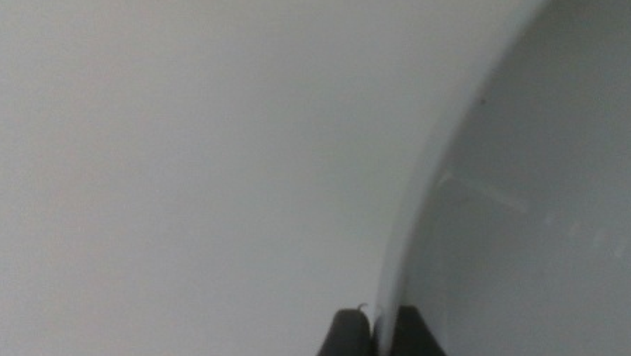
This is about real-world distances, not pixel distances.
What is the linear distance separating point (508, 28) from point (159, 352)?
152 millimetres

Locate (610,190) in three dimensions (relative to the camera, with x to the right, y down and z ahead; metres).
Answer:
(0.061, 0.003, 0.128)

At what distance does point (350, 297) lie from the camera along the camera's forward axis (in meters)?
0.209

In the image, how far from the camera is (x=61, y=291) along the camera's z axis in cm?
19.9

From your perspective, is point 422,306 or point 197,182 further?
point 197,182

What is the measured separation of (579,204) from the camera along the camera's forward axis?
12.8 centimetres

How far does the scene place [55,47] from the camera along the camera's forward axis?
192 mm

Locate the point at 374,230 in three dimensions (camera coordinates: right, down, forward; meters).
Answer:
(0.019, 0.017, 0.208)

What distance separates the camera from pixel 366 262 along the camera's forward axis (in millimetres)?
209

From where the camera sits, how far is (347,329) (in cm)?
10.5

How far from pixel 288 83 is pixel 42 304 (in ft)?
0.329

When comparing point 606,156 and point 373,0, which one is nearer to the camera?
point 606,156

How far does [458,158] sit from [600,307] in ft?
0.154

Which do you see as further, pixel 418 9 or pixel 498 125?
pixel 418 9

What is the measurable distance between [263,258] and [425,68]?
0.263ft

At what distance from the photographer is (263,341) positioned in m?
0.208

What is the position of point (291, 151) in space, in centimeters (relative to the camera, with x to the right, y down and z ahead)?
(-0.7, -0.8, 20.2)

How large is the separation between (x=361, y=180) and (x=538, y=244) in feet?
0.273

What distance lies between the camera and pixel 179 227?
201 millimetres

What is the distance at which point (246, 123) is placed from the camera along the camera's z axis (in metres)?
0.200

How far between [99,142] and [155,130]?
0.054ft
